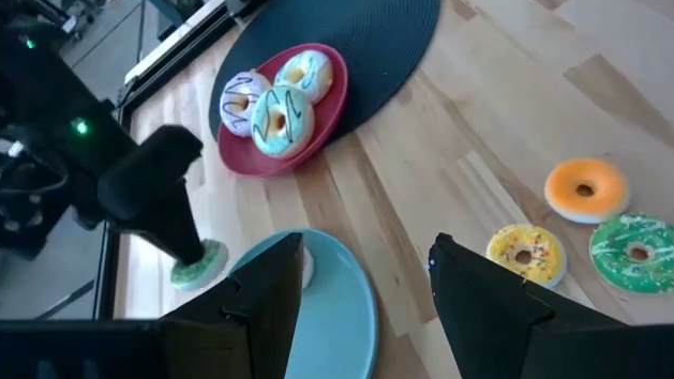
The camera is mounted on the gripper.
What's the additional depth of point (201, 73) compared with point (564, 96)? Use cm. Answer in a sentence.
The gap is 37.5 centimeters.
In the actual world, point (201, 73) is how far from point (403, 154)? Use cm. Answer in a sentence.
The distance is about 48.9 centimeters.
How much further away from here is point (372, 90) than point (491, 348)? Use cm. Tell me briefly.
33.5 centimeters farther.
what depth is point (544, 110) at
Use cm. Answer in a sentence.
The depth is 29.1 centimeters.
